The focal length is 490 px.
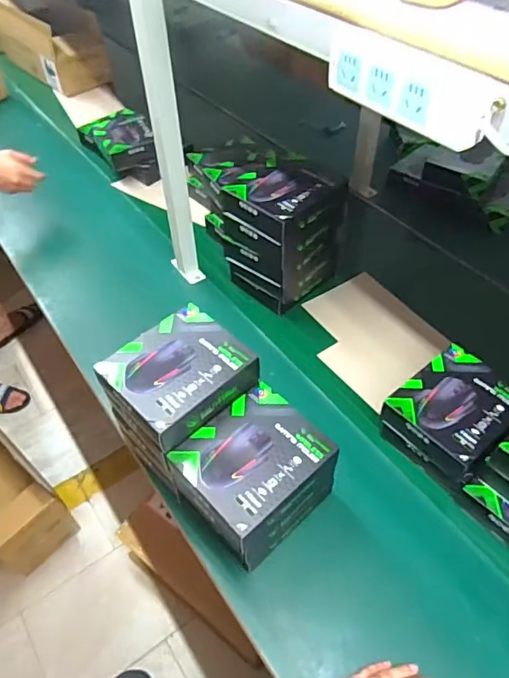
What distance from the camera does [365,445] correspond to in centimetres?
85.1

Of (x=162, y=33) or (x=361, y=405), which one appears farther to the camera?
(x=361, y=405)

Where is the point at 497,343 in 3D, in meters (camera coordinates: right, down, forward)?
(0.569, 0.011, 1.162)

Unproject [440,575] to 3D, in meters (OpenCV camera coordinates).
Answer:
(0.276, 0.351, 0.723)

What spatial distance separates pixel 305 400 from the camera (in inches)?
35.97

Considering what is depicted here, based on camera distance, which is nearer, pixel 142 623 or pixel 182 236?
pixel 182 236

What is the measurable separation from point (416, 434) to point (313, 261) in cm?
41.6

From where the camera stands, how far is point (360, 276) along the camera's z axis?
1.104 m

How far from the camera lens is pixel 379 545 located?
766mm

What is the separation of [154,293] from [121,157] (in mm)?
453

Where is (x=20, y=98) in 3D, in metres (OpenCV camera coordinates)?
(-0.765, -0.785, 1.640)

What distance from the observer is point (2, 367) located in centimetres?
182.2

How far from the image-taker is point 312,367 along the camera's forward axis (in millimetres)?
964

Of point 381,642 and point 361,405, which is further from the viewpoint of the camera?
point 361,405

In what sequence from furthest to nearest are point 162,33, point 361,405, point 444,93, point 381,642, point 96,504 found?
1. point 96,504
2. point 361,405
3. point 162,33
4. point 381,642
5. point 444,93

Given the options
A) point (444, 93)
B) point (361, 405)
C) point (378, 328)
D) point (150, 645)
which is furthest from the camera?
point (150, 645)

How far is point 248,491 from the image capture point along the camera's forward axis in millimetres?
634

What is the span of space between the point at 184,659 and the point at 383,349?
3.137 feet

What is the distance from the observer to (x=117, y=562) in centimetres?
138.2

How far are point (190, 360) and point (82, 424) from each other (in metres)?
1.135

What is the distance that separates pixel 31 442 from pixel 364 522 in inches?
50.38

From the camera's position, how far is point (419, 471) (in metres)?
0.818

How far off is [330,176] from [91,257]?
59.7 cm
